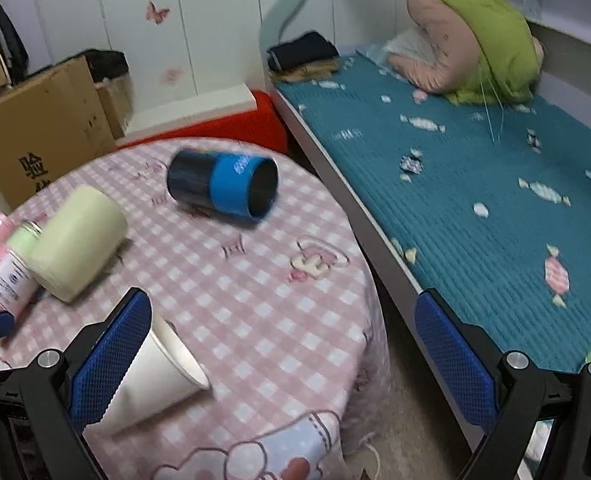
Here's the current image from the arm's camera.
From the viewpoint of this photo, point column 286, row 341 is 24.7 cm away.
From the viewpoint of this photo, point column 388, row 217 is 74.7 cm away.
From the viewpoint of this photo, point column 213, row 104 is 142.9 cm away.
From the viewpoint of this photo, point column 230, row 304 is 27.7 cm away.
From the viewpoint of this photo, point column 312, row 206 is 35.6 cm away.
